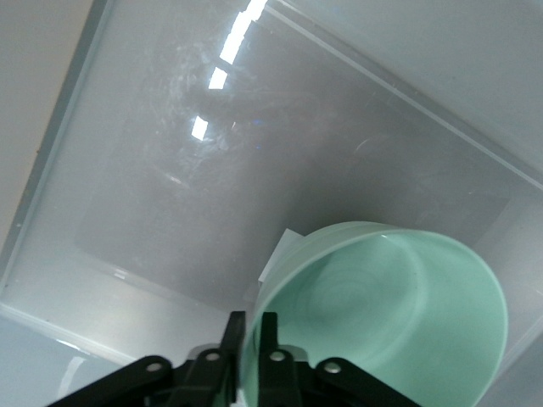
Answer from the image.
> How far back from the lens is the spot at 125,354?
roughly 19.9 centimeters
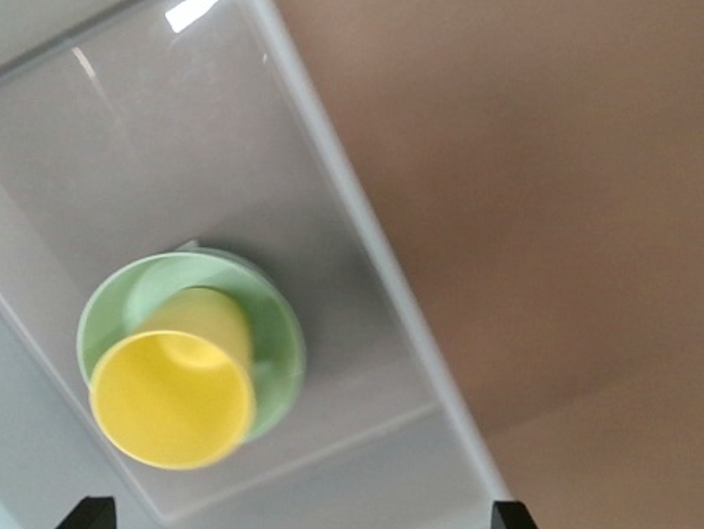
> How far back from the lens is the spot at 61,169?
roughly 34.8 centimeters
